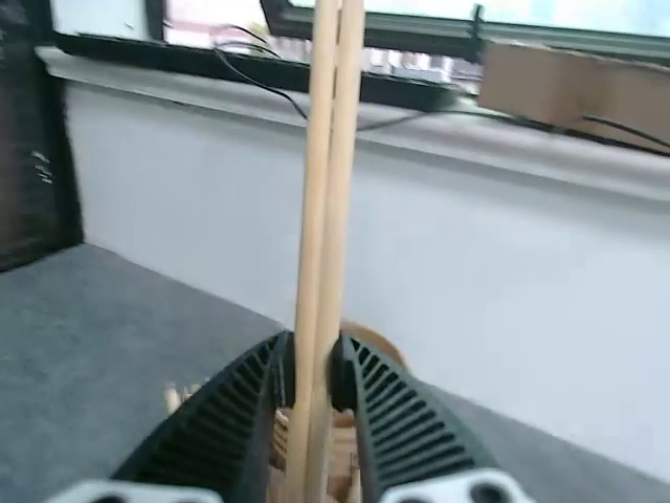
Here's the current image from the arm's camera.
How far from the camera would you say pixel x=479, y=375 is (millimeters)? 455 millimeters
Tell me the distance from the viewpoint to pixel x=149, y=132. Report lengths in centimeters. 55.2 centimeters
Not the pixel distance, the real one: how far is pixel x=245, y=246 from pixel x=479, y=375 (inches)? 11.3 inches
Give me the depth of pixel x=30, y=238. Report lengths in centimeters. 62.5 centimeters
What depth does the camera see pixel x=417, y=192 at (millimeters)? 425 millimeters
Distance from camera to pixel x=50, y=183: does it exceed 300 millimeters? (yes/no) Yes
